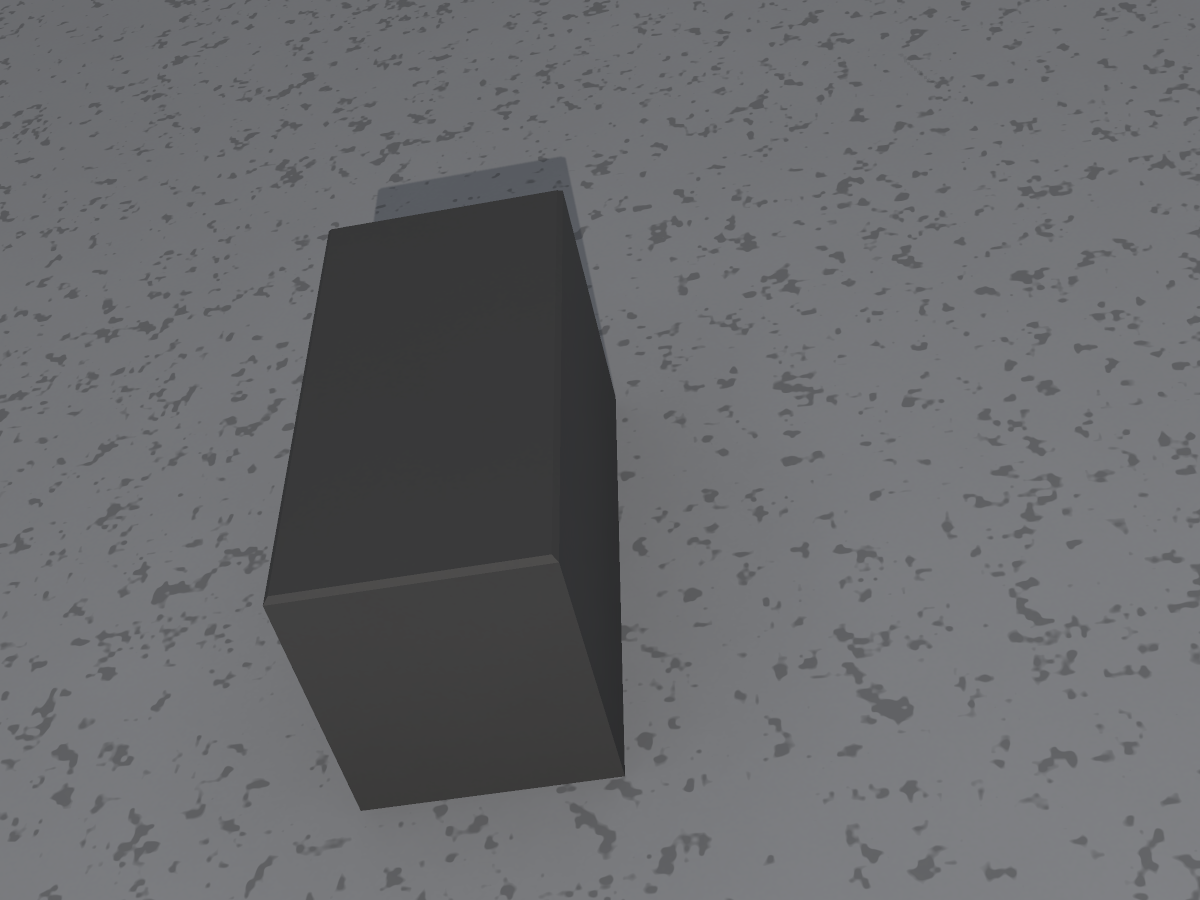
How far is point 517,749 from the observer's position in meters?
0.251

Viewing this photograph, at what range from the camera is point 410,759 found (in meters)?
0.252

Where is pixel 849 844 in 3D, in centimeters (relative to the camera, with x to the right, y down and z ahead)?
(3.3, 5.3, 24.0)

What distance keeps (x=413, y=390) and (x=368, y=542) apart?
30 mm

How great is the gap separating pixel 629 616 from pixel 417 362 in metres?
0.053

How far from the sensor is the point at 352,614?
0.232 metres

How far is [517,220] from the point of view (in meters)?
0.282

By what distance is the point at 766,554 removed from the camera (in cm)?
28.3

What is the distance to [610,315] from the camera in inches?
13.21

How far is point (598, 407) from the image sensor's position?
290 mm

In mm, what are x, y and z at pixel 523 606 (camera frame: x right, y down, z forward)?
(-10, 20, 231)

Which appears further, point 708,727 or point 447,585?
point 708,727

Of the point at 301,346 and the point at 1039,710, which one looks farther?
the point at 301,346

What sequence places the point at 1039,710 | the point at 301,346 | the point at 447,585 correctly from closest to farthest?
the point at 447,585, the point at 1039,710, the point at 301,346

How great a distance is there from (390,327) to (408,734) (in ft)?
0.200

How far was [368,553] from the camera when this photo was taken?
233mm

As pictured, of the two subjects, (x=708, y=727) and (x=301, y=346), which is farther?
(x=301, y=346)

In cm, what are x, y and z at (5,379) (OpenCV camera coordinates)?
(-11.9, -1.4, 35.9)

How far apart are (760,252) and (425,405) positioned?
0.108 metres

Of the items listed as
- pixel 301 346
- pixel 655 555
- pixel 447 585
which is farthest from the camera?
pixel 301 346

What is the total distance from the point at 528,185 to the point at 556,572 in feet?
0.534

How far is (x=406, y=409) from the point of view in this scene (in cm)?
25.3

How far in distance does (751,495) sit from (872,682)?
0.045m
